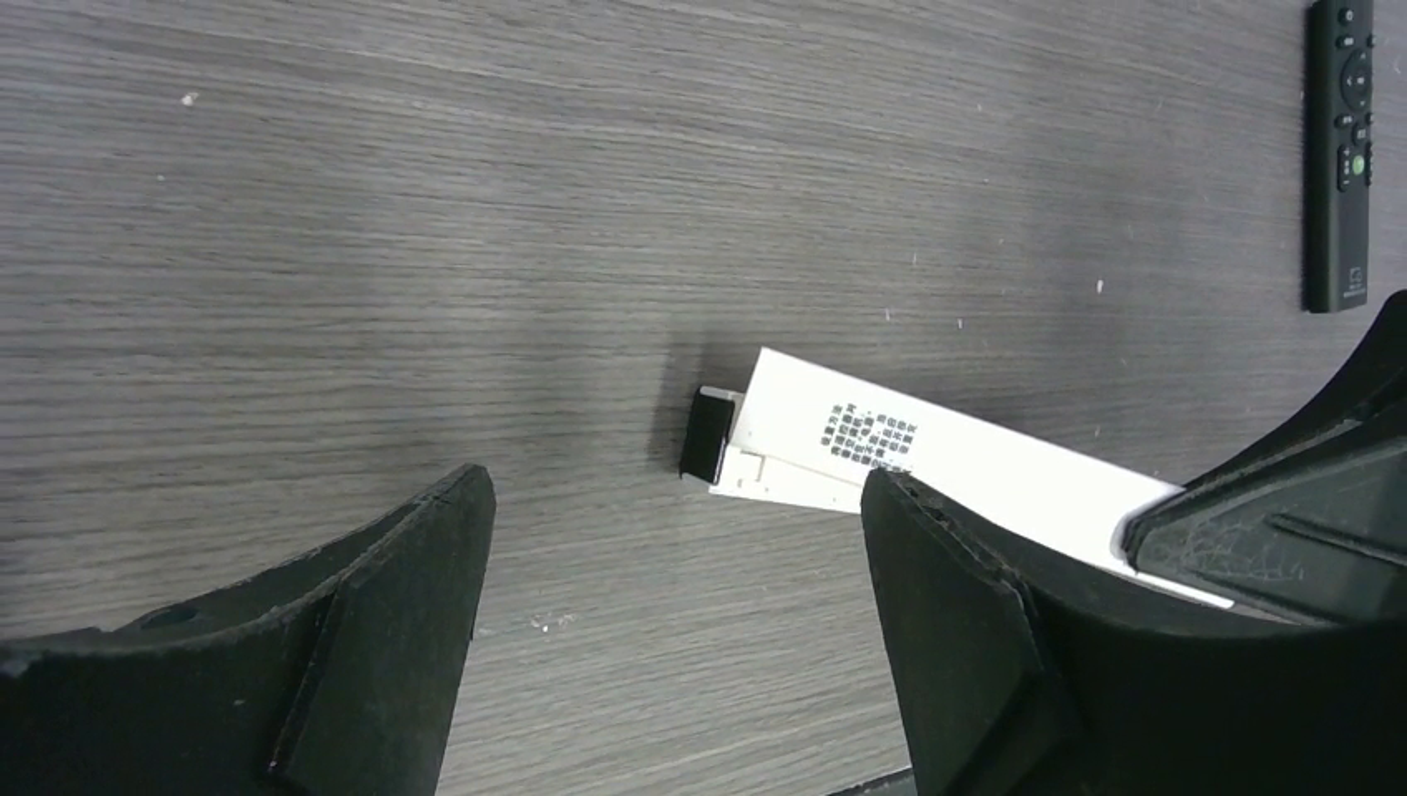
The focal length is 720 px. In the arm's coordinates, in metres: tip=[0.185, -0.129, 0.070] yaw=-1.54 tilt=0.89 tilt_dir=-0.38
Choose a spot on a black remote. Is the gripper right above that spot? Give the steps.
Black remote: pixel (1331, 232)
Going straight down, the gripper lands at: (592, 446)
Offset right in the picture ≈ 0.381 m
Offset up in the picture ≈ 0.084 m
Picture right, in the arm's axes = (cos(yaw), sin(yaw)) = (cos(-1.54), sin(-1.54)) = (0.031, -1.000)
Picture up, in the arm's axes = (-sin(yaw), cos(yaw)) = (1.000, 0.031)
Move = offset right × picture right + offset up × picture up = 0.381 × (0.031, -1.000) + 0.084 × (1.000, 0.031) = (0.096, -0.378) m
Goal = tip + move = (0.185, -0.129) + (0.096, -0.378) = (0.281, -0.507) m
Length of the move = √(0.096² + (-0.378)²) = 0.390 m
Lined up (within 0.02 m)? 0.390 ≥ 0.02, so no
